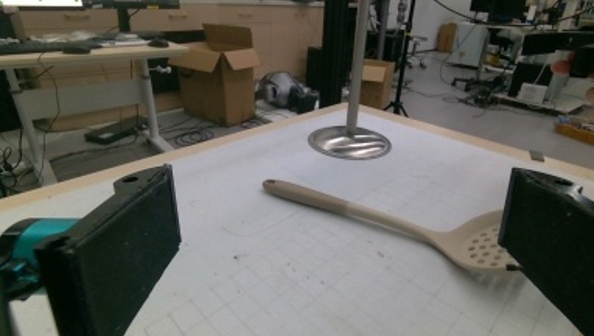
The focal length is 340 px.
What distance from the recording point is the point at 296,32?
3.193 metres

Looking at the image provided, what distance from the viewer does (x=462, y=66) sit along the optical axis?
429.6 cm

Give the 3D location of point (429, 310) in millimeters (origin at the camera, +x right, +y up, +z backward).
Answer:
(114, -121, -286)

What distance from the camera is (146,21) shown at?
2.306 m

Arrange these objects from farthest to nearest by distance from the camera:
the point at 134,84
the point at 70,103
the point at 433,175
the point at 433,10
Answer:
1. the point at 433,10
2. the point at 134,84
3. the point at 70,103
4. the point at 433,175

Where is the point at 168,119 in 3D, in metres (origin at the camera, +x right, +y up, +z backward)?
(-0.949, 0.364, -2.514)

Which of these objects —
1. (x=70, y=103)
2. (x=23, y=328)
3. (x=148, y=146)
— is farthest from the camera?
(x=148, y=146)

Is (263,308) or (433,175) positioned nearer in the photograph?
(263,308)

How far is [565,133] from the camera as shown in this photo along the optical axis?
253.4cm

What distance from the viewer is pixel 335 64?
226.1 centimetres

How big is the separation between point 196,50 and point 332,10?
915 mm

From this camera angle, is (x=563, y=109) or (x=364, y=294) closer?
(x=364, y=294)

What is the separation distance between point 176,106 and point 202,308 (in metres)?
2.583

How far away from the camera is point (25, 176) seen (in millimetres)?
1723

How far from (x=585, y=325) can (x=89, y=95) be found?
6.958 ft

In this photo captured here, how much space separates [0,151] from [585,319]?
2520mm

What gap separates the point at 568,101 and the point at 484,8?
48.60 inches

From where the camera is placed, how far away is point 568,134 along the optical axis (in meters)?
2.510

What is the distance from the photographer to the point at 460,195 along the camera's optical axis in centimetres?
45.9

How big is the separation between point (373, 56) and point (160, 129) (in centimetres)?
226.9

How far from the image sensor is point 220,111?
234.1 cm

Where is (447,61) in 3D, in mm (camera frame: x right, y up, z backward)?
(2037, 1447, -4490)

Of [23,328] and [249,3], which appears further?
[249,3]
